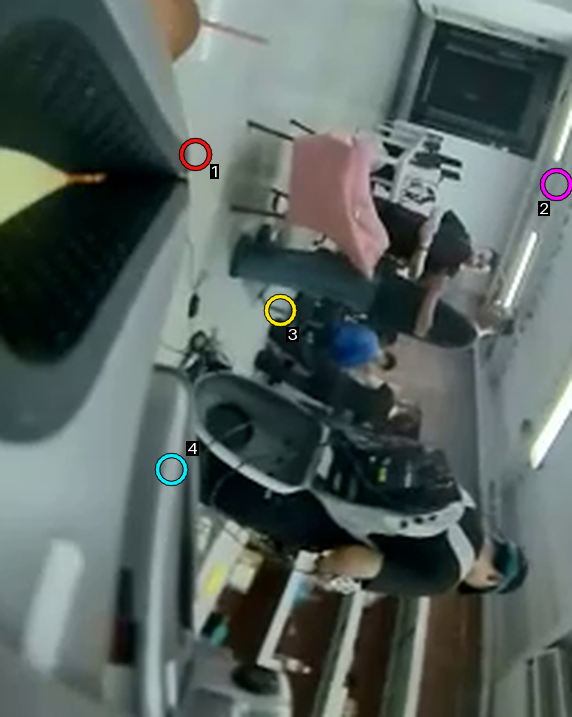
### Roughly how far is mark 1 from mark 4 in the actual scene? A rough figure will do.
1.8 m

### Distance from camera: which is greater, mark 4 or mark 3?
mark 3

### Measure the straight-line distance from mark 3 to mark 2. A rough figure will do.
3.6 m

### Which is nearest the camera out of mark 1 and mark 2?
mark 1

